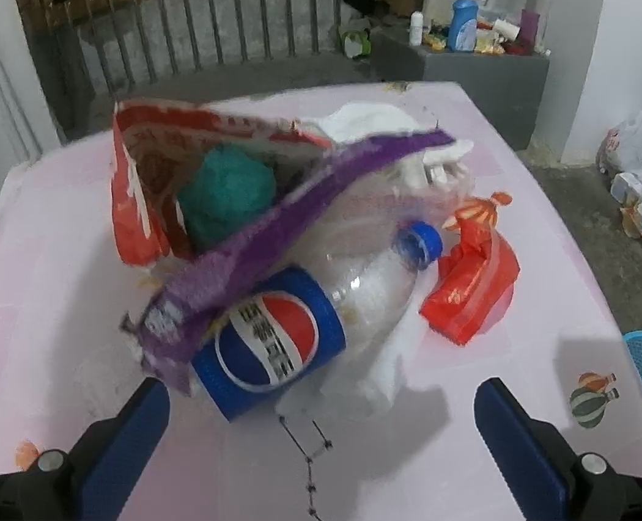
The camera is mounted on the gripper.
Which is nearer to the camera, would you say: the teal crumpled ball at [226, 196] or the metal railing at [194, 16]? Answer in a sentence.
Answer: The teal crumpled ball is nearer.
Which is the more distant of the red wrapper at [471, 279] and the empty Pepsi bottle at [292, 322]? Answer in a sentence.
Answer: That would be the red wrapper.
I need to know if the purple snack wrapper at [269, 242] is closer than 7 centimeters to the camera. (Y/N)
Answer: N
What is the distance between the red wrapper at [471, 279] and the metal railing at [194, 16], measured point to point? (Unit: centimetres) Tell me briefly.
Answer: Roughly 228 centimeters in a straight line.
